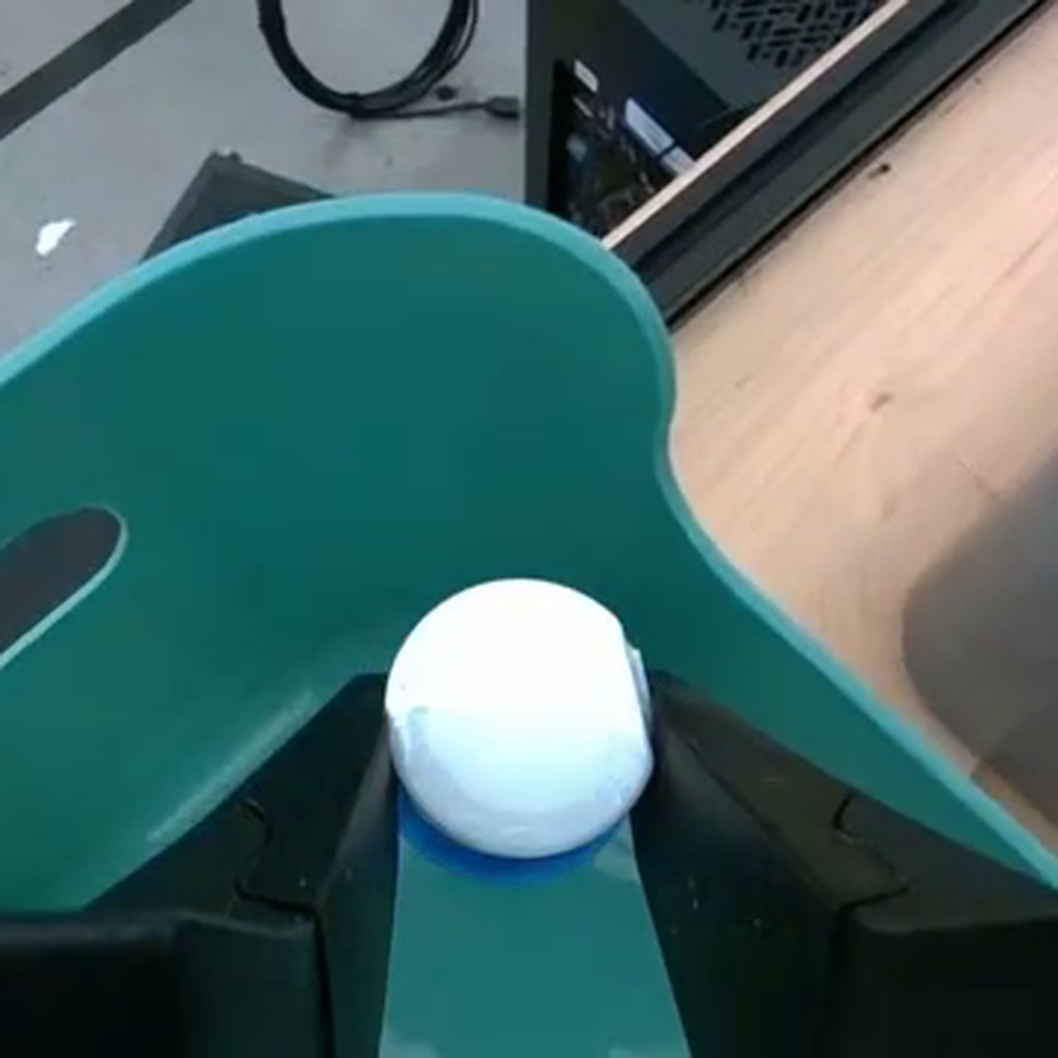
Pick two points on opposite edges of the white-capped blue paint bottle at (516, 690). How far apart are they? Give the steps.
Real span: about 2.8 cm
Edges: (506, 579), (533, 875)
Span in the image = sqrt((533 - 506)^2 + (875 - 579)^2) = 297 px
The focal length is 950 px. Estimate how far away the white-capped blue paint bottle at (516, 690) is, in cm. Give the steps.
Distance from the camera = focal length * real span / span in the image = 950 * 2.8 / 297 = 9.0 cm
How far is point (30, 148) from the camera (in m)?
1.436
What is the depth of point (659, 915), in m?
0.091
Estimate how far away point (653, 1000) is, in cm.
18.2
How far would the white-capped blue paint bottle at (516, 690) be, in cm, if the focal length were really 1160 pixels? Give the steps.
Distance from the camera = focal length * real span / span in the image = 1160 * 2.8 / 297 = 10.9 cm
